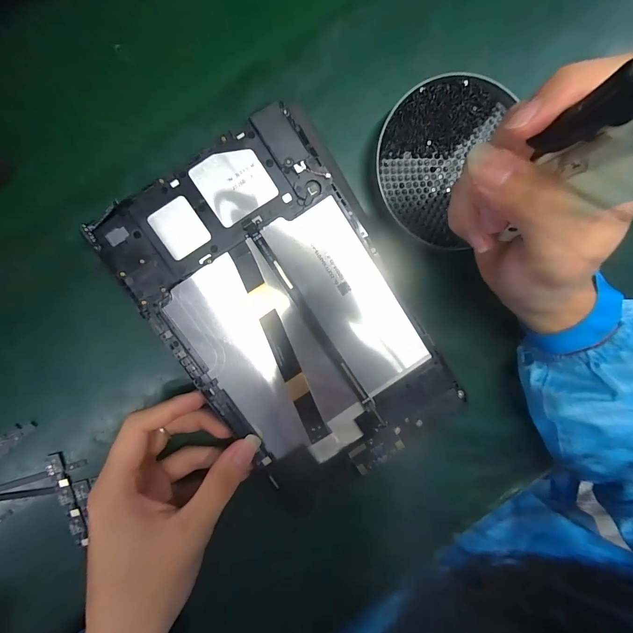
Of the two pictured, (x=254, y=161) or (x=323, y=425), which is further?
(x=323, y=425)

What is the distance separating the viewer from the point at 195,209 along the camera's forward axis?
8.32 inches

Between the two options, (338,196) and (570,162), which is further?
(338,196)

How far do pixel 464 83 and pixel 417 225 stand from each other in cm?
9.7

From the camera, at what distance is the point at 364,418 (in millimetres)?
236

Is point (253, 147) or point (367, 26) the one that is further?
point (367, 26)

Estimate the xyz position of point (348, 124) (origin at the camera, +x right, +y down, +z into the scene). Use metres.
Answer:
(0.023, -0.137, 0.236)

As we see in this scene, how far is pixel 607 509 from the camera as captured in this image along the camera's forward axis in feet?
0.865

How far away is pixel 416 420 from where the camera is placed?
0.782 ft

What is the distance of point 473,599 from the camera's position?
0.271 meters

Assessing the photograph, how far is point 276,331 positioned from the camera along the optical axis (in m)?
0.225

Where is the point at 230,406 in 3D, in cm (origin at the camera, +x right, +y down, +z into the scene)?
(-6.0, 6.2, 22.9)

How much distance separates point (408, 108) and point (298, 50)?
0.090 metres

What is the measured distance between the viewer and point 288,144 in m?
0.209

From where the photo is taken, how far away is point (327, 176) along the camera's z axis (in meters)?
0.212

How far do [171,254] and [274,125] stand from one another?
0.104m

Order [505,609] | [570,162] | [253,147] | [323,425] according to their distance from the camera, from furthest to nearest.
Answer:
[505,609] > [323,425] > [253,147] > [570,162]

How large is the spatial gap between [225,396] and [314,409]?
6.3 centimetres

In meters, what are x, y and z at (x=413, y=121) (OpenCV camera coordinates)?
(0.068, -0.135, 0.230)

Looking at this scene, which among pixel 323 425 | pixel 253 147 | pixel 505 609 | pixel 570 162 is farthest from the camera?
pixel 505 609

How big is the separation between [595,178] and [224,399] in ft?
0.738

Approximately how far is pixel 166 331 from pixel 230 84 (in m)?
0.179

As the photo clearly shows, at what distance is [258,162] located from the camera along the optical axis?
212 millimetres
